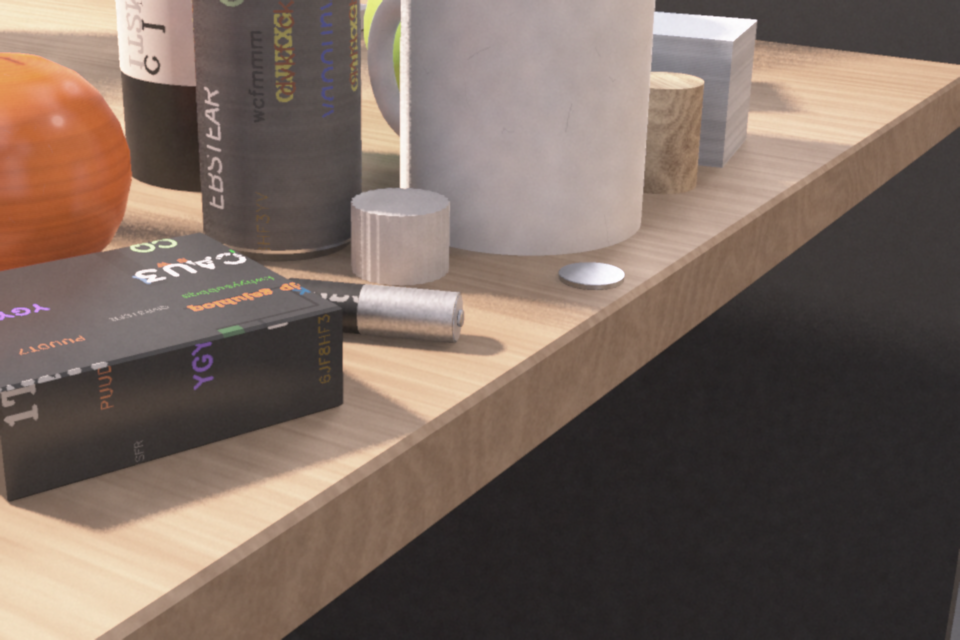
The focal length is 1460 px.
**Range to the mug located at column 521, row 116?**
approximately 46.8 centimeters

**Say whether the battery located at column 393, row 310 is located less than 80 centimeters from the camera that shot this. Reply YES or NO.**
YES

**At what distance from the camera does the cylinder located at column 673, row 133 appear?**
approximately 54.6 centimeters

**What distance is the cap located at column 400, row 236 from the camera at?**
approximately 44.9 centimeters

